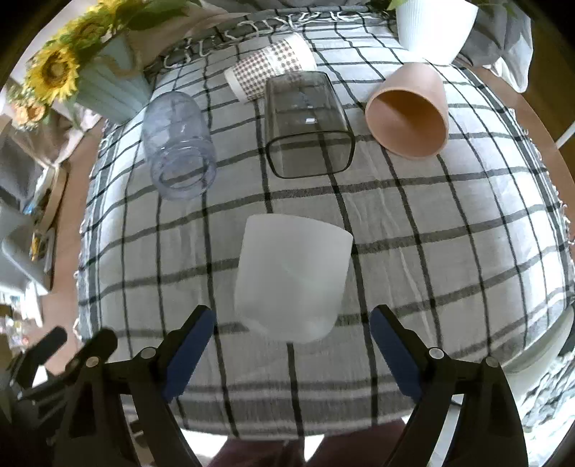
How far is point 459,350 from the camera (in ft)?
0.43

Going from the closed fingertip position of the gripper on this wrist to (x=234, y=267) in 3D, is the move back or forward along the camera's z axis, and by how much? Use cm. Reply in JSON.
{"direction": "forward", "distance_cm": 4.9}

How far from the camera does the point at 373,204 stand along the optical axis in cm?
17.2

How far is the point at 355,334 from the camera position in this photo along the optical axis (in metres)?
0.15

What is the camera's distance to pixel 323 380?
14.6cm

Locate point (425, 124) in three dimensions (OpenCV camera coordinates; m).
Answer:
(0.131, -0.118, 0.161)

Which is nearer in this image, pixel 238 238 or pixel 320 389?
pixel 320 389

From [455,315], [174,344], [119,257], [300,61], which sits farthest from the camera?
[119,257]

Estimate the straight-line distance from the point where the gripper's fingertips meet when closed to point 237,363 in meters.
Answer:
0.08

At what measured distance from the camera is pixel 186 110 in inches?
6.46

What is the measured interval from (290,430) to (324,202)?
197 mm

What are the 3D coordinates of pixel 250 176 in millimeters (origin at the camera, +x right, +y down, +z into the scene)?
(-38, -65, 196)

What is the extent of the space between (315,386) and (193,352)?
0.356 ft

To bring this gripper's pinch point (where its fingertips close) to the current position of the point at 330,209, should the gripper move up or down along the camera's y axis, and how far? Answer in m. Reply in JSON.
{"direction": "up", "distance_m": 0.067}

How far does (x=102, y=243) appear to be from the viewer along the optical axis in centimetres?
21.3

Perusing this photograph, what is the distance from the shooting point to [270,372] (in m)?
0.15

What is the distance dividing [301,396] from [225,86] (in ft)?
1.23

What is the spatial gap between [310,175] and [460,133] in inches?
7.65

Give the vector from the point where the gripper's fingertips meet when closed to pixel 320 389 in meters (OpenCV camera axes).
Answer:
(0.022, 0.074, 0.015)

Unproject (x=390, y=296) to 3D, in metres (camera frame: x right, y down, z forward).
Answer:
(0.076, 0.038, 0.153)

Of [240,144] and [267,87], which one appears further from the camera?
[240,144]

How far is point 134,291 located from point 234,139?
0.20m

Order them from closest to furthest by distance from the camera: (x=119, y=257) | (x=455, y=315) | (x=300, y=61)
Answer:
(x=455, y=315), (x=300, y=61), (x=119, y=257)

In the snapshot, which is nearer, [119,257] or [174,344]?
[174,344]

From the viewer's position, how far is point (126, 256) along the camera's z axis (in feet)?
0.66

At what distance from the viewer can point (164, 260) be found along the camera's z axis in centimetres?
19.1

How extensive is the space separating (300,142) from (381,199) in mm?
94
